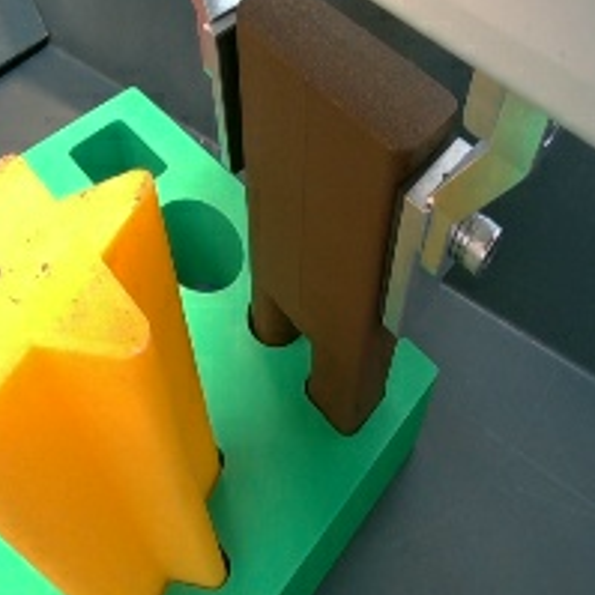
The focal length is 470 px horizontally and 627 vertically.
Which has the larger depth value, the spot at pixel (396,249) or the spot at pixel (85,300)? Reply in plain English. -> The spot at pixel (396,249) is farther.
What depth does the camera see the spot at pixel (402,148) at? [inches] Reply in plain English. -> Approximately 4.1 in.
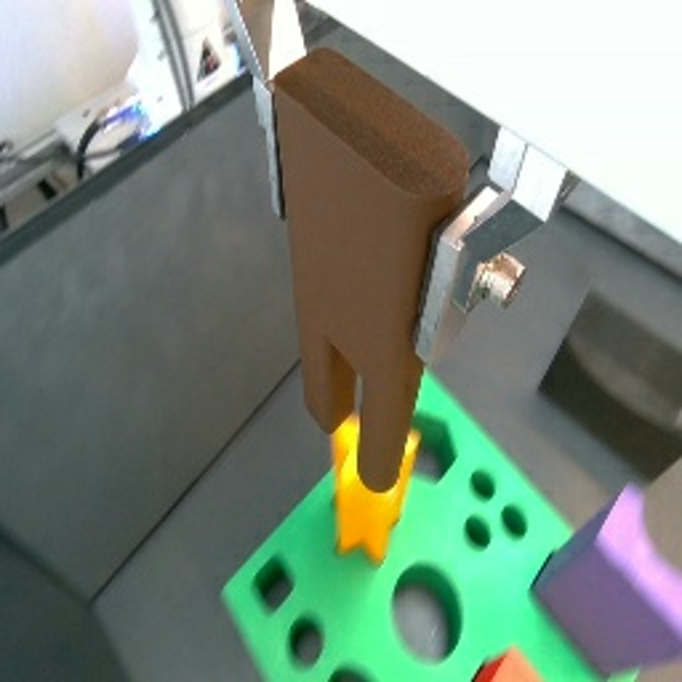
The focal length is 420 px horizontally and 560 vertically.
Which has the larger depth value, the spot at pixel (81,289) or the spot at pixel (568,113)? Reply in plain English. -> The spot at pixel (81,289) is farther.
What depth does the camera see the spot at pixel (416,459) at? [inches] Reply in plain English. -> Approximately 16.2 in.
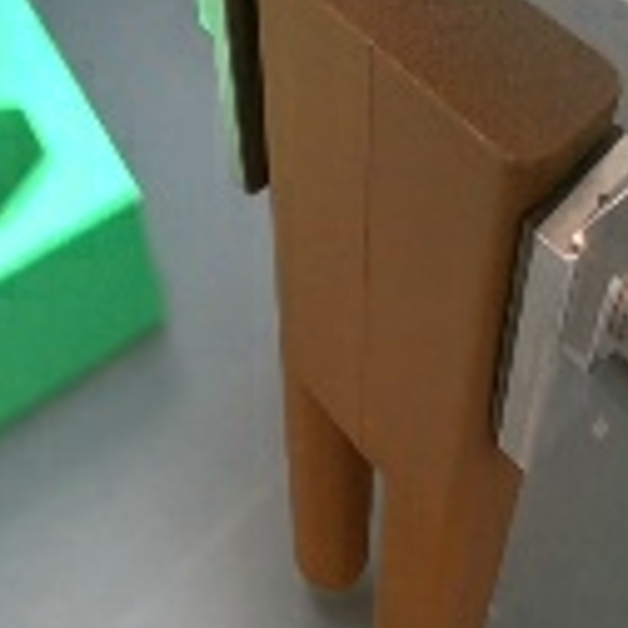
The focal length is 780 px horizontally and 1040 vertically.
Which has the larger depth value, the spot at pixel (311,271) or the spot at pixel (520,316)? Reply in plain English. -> The spot at pixel (311,271) is farther.
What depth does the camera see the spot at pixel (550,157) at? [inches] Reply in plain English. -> Approximately 4.0 in.
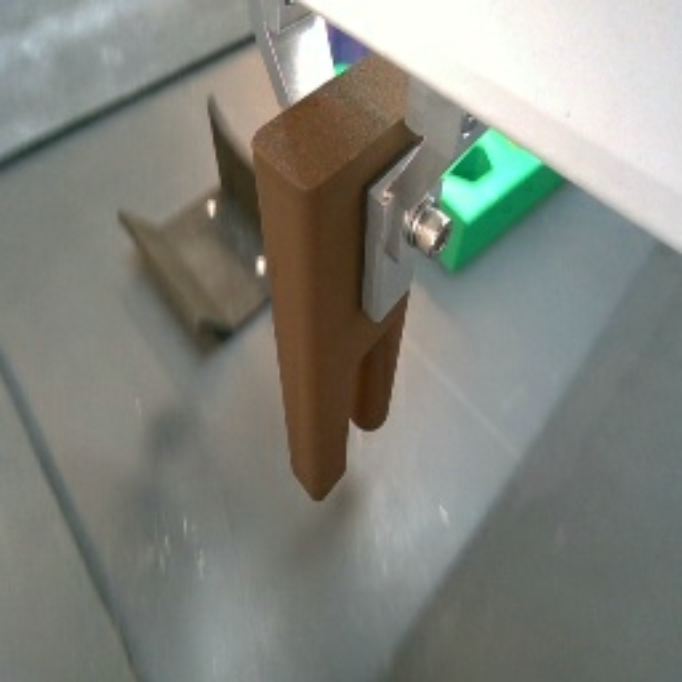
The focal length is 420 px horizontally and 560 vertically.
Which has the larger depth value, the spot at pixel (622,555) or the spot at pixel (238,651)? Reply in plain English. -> The spot at pixel (238,651) is farther.
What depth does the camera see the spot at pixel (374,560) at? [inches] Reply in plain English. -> Approximately 10.5 in.
